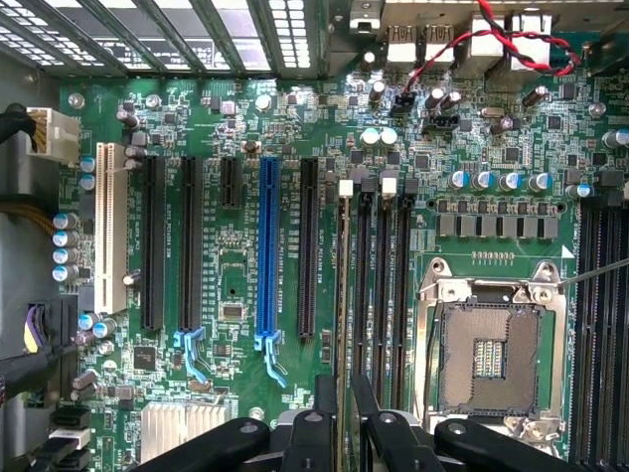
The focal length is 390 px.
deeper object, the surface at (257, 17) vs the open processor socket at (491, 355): open processor socket at (491, 355)
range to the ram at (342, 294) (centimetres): 20.1
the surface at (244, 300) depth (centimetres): 20.8
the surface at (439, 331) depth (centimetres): 20.4
